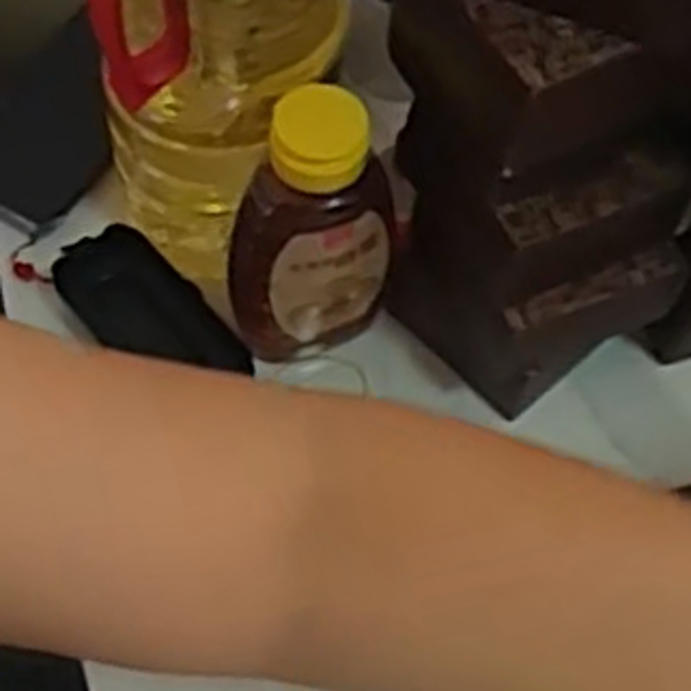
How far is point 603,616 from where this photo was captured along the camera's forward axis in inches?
14.22

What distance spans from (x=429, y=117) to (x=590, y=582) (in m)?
0.260

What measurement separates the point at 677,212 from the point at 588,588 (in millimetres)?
240

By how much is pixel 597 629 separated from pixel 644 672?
1.9 centimetres

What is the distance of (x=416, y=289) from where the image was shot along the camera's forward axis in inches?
24.68

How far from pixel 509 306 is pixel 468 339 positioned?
0.047m

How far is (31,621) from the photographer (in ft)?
1.088

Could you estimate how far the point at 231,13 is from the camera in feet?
1.850

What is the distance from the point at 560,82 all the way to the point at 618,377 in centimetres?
22.5

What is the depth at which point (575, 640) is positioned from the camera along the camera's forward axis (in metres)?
0.361

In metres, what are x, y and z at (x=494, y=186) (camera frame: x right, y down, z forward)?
(0.058, -0.062, 0.519)

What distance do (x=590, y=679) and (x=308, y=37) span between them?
0.989ft

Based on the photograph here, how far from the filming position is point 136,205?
2.198 feet

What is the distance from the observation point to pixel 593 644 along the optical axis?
362mm

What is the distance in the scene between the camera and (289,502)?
1.140 feet

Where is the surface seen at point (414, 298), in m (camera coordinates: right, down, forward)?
(0.033, -0.023, 0.631)

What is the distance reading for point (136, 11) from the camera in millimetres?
590

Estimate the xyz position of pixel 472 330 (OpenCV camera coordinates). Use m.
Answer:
(0.056, -0.006, 0.590)
